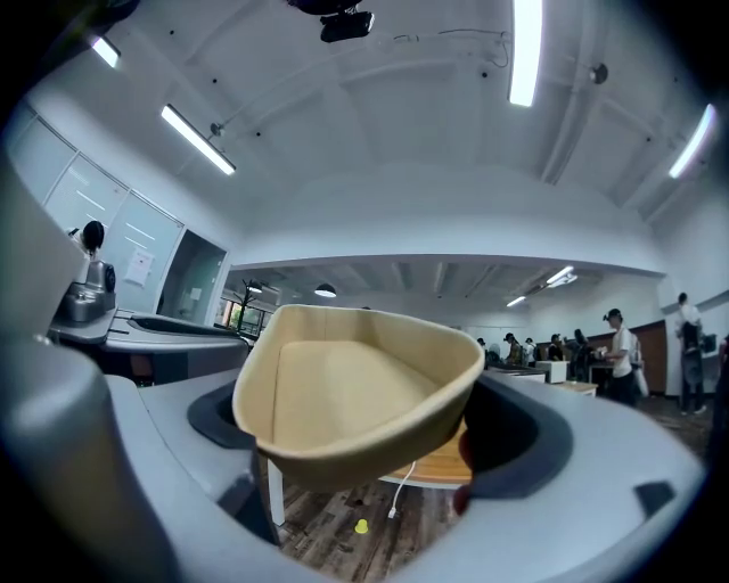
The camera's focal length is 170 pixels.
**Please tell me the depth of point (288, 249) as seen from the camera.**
2.502 metres

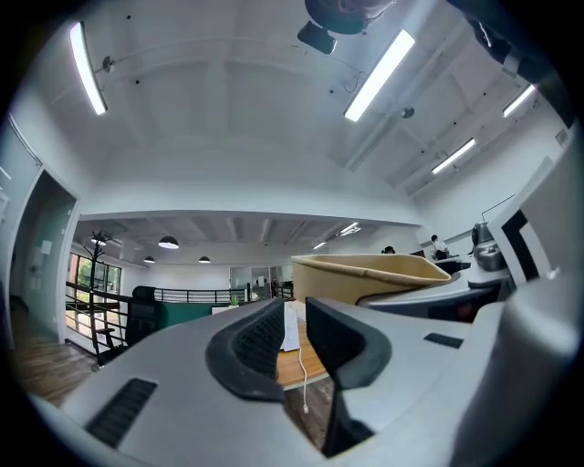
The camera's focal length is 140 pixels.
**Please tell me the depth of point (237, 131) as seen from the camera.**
2.081 metres

